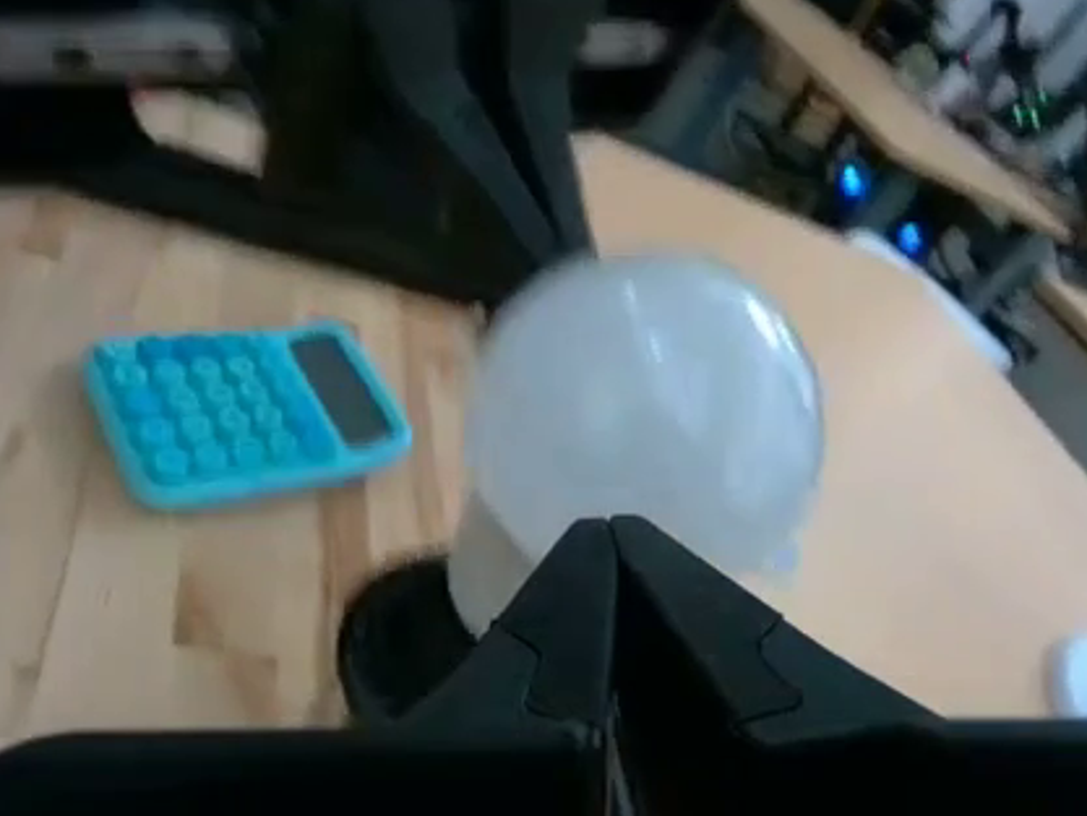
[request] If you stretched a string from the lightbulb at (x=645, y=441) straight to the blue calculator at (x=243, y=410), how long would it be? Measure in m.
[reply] 0.365 m
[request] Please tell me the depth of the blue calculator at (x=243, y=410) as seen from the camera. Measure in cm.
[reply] 45.6 cm
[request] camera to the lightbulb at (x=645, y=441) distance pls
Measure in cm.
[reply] 13.6 cm
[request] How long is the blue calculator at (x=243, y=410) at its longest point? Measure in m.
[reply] 0.160 m
